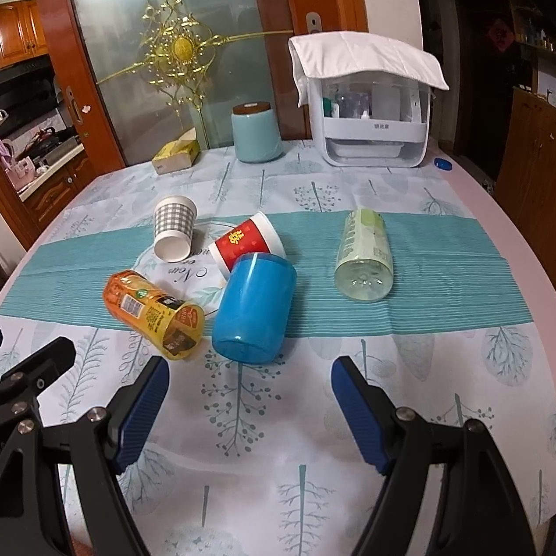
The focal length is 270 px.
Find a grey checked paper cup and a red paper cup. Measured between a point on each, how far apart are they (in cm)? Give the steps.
Grey checked paper cup: at (174, 227), depth: about 35.5 cm
Red paper cup: at (246, 240), depth: about 30.0 cm
Gap across the image: about 10.5 cm
Depth gap = 35.5 - 30.0 = 5.5 cm
Total distance = sqrt(gap across the image^2 + depth gap^2) = sqrt(10.5^2 + 5.5^2) = 11.9 cm
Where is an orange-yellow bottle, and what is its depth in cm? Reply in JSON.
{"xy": [155, 308], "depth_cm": 25.4}
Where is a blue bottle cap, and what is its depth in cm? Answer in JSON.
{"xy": [442, 163], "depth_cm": 47.5}
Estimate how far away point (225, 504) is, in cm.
17.5
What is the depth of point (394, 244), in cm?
33.9
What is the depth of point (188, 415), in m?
0.237
